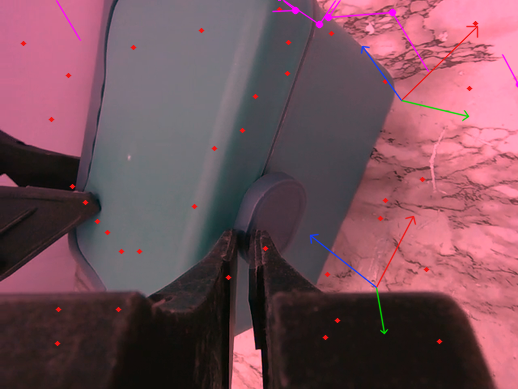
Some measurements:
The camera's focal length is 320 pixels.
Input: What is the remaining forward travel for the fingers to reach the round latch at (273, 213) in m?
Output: 0.009 meters
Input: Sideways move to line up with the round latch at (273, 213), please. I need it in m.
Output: Right 0.013 meters
